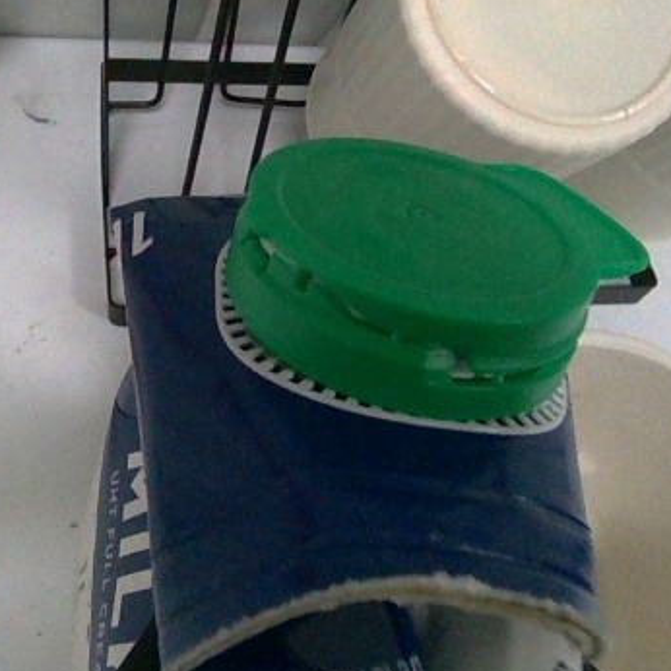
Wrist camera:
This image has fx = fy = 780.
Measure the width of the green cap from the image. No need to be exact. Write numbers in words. four centimetres
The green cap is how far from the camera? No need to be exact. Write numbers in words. eight centimetres
